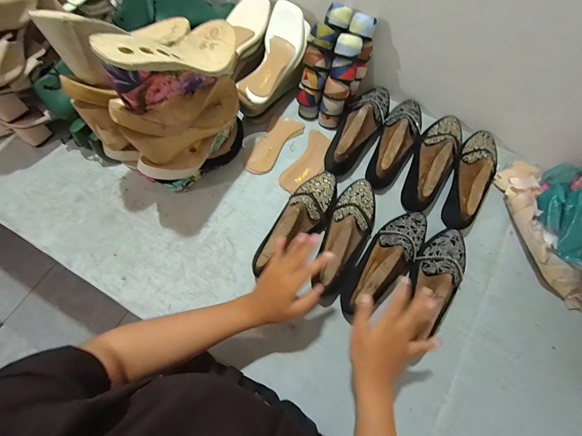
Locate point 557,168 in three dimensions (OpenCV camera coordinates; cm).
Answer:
(50.1, -9.3, 57.8)

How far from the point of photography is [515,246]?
1.989 feet

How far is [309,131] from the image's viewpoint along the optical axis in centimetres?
69.9

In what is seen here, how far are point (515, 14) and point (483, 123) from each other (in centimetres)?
19.8

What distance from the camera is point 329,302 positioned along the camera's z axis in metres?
0.569

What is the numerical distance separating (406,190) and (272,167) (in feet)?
0.947

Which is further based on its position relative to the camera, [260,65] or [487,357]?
[260,65]

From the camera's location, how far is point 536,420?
0.500 metres

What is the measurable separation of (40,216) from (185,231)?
29.4cm

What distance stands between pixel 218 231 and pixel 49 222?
0.338 m

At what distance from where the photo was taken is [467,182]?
0.596 meters

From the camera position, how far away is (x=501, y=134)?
25.26 inches

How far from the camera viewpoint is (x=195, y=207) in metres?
0.635

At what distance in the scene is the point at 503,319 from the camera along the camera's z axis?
1.830ft

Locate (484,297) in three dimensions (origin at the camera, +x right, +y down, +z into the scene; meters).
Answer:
(0.360, 0.147, 0.571)

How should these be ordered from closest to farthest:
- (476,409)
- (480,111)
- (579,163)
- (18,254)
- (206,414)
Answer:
(206,414) → (476,409) → (579,163) → (480,111) → (18,254)

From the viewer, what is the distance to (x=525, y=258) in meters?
0.596

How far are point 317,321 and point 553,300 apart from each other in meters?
0.441

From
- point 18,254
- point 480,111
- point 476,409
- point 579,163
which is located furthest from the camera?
point 18,254

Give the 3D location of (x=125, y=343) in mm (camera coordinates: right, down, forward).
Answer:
(-192, 145, 355)

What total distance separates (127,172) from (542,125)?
84.2 centimetres

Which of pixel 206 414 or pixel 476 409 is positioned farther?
pixel 476 409

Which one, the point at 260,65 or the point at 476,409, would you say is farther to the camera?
the point at 260,65
